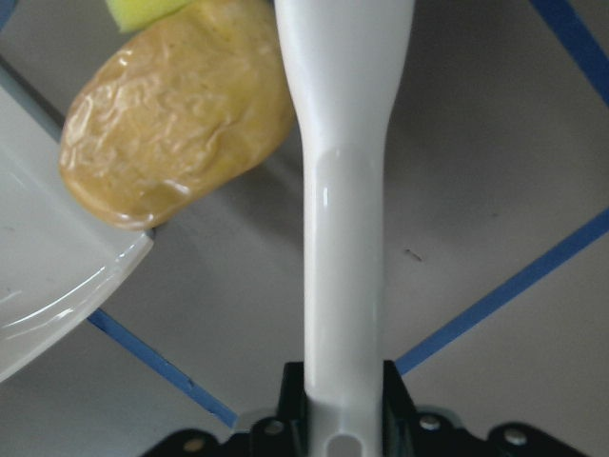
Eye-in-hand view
Looking at pixel 147,94 and pixel 408,175, what sits nearer the lens is pixel 147,94.
The straight-line distance between pixel 467,314 and pixel 290,434 is 13 cm.
The camera sees pixel 454,171 at a depth of 19 cm.
The depth of pixel 412,29 is 17 cm.
Between pixel 467,314 and pixel 290,434, the one that comes first in depth is pixel 290,434.
